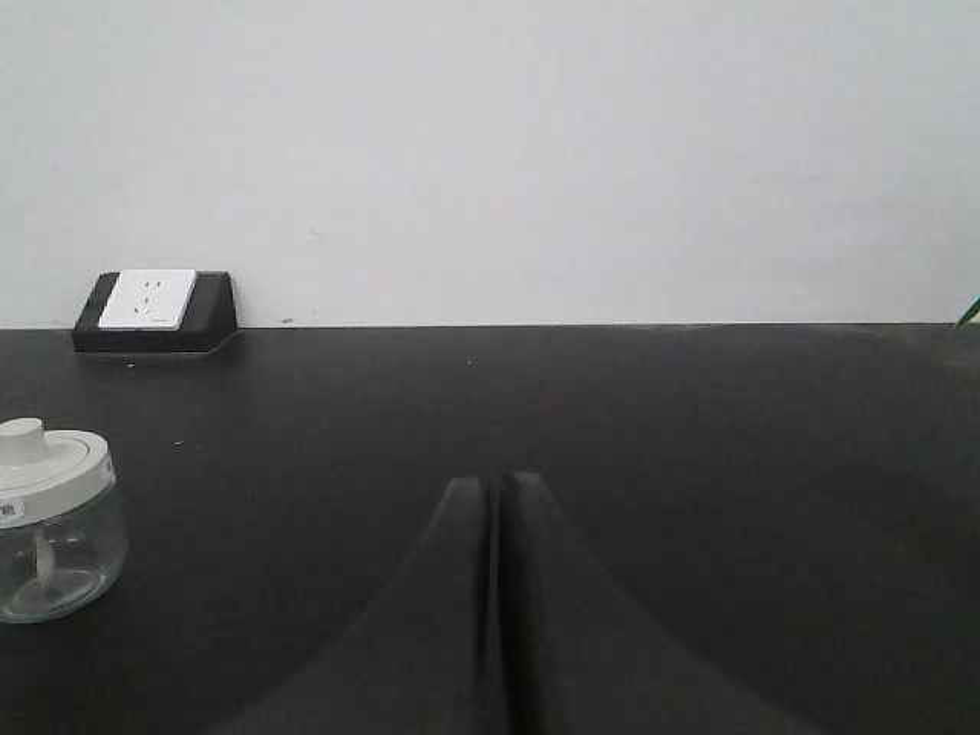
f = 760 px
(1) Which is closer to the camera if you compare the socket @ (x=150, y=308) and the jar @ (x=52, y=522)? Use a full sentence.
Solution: Checking the socket @ (x=150, y=308) against the jar @ (x=52, y=522), the one with less depth is the jar.
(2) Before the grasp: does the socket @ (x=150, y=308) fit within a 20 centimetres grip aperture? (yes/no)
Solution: yes
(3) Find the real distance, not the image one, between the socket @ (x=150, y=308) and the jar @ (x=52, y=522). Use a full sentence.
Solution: Going straight from the socket @ (x=150, y=308) to the jar @ (x=52, y=522) covers 488 millimetres.
